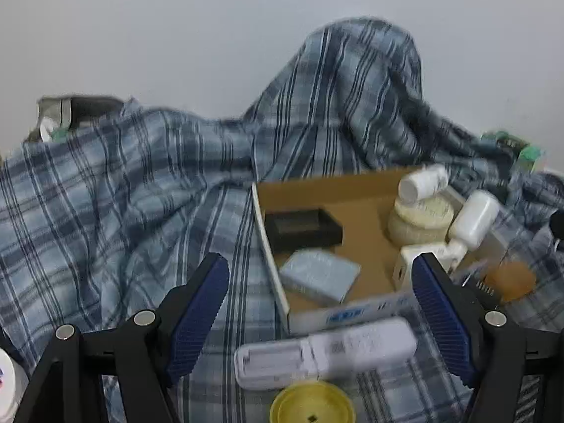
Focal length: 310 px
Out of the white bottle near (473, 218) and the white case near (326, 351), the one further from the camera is the white bottle.
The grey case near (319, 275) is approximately 0.064 metres in width.
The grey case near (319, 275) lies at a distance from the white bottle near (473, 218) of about 0.167 metres.
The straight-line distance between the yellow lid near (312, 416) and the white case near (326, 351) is 0.052 metres.
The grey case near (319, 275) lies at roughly 0.262 metres from the camera.
